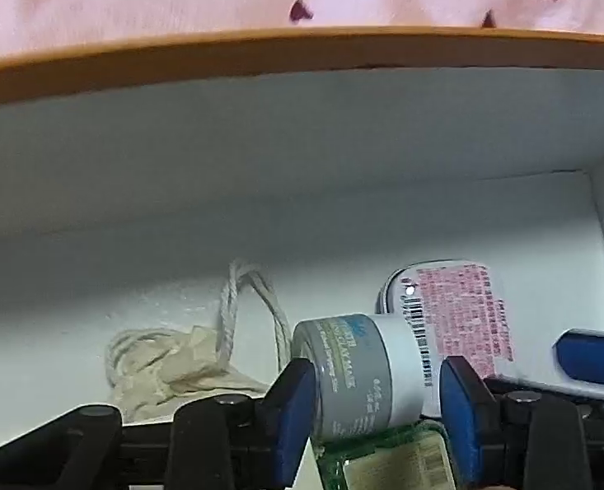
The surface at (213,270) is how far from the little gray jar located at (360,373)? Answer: 6.6 cm.
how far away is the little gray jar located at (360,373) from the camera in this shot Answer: 18.5 cm.
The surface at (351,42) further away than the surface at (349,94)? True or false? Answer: False.
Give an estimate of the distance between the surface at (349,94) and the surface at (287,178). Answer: 5.9 cm.
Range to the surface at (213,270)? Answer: 21.7 cm.
